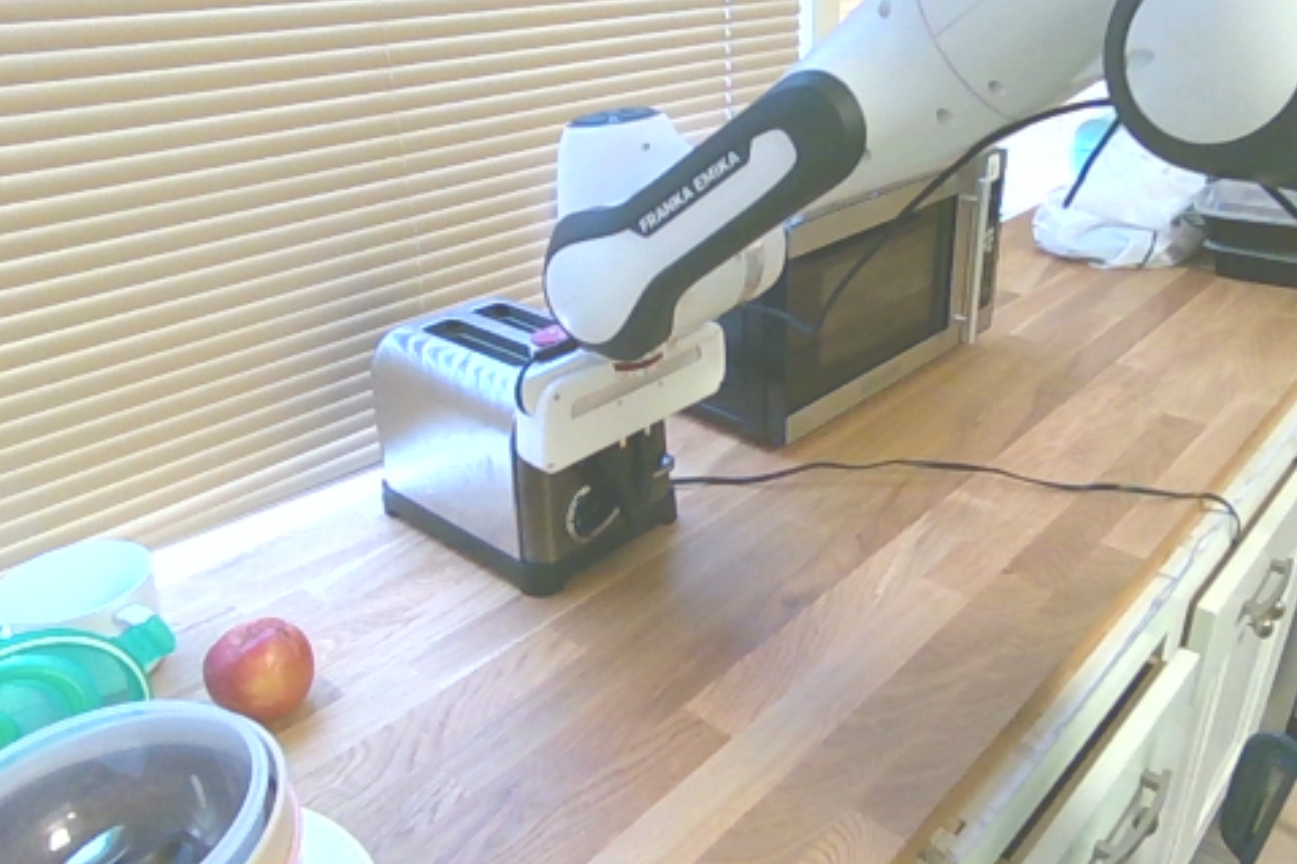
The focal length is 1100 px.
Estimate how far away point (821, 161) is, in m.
0.573
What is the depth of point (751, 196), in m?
0.598
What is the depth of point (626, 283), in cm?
65.7
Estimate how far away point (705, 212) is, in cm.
61.6
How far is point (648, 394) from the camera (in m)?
0.880
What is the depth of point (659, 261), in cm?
64.3
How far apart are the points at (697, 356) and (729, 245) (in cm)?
30.0
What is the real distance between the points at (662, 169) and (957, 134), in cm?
24.5
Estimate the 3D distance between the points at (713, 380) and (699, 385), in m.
0.016
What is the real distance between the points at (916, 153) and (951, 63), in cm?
5.1
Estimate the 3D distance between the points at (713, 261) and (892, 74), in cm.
14.5
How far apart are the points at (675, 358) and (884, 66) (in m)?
0.382
